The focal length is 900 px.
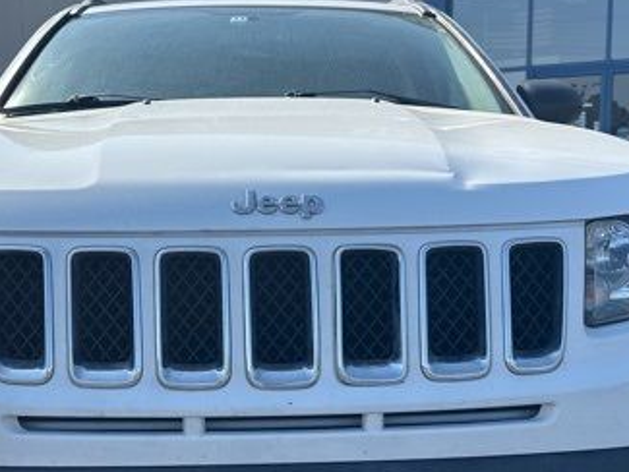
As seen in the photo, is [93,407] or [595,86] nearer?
[93,407]

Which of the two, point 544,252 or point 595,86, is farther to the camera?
point 595,86

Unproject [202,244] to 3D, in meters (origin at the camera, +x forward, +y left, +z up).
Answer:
(1.59, 0.20, -0.02)

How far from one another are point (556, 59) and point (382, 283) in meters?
12.6

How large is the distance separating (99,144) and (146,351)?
1.88 feet

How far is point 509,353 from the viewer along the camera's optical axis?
5.37 feet

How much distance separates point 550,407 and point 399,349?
0.29 meters

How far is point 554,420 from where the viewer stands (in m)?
1.62

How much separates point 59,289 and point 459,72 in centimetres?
198

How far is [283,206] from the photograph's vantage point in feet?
5.33

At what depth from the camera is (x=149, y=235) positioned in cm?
159

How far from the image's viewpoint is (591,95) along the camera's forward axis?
13218mm

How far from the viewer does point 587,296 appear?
172 cm

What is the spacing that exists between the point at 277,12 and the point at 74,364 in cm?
219

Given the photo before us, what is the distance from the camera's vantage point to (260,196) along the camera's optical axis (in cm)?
163

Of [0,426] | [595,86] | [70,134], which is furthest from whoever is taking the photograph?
[595,86]

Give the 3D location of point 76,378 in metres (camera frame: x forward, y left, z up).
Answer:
(1.56, 0.42, -0.25)

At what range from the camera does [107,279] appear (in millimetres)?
1611

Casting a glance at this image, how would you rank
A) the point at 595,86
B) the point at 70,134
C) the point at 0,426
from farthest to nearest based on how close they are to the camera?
the point at 595,86
the point at 70,134
the point at 0,426

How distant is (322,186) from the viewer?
166 cm

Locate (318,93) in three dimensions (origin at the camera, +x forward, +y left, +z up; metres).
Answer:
(2.89, -0.01, 0.45)

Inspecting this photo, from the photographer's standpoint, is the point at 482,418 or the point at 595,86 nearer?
the point at 482,418

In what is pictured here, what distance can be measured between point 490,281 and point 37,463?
870 mm
